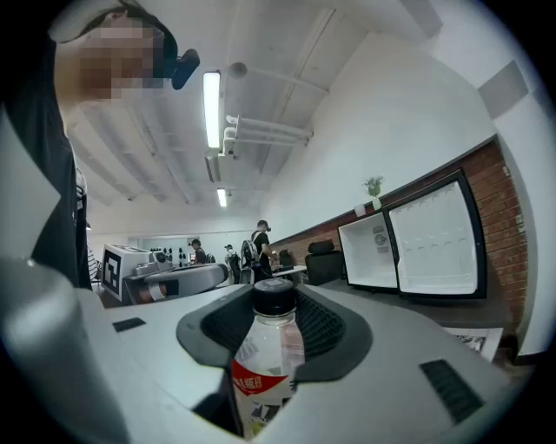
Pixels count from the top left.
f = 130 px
### Say how far the spot at (334, 212) is from the spot at (387, 275). [feet]
About 3.5 ft, straight-line.

### Tell me if the spot at (334, 212) is nearer to the camera than 3 ft.
no

### Relative to the camera, is the spot at (336, 181) farther off than the spot at (387, 275)?
yes

### Depth estimate for the spot at (301, 204), please. [feet]
It's about 8.1 ft away.

### Is the spot at (373, 223) less than 4 ft out from the lens?
yes

### distance from camera to the spot at (332, 234) in feet?
6.2 ft or so.

### The spot at (208, 159): less than 10 ft from camera?
yes

